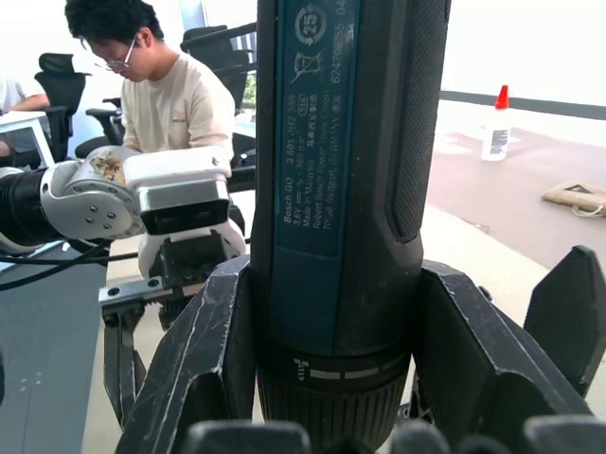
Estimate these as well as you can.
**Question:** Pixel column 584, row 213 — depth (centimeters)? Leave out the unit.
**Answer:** 42.4

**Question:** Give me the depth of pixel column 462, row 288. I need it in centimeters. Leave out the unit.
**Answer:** 7.3

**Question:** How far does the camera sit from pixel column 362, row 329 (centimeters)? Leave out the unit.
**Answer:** 7.3

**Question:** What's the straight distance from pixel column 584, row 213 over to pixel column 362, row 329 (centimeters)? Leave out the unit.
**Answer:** 47.0

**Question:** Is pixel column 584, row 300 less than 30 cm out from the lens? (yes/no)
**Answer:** yes

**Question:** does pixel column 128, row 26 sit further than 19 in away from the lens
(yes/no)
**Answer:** yes

